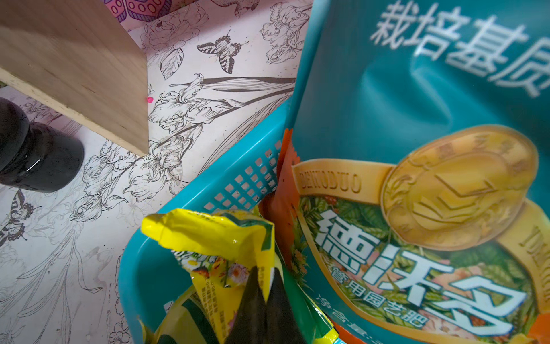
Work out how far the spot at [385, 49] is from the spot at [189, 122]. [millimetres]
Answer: 277
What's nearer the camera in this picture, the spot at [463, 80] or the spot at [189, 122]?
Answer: spot at [463, 80]
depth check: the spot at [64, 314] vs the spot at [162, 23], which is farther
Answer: spot at [162, 23]
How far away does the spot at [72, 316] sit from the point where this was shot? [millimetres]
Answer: 231
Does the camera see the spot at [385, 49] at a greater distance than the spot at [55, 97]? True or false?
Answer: false
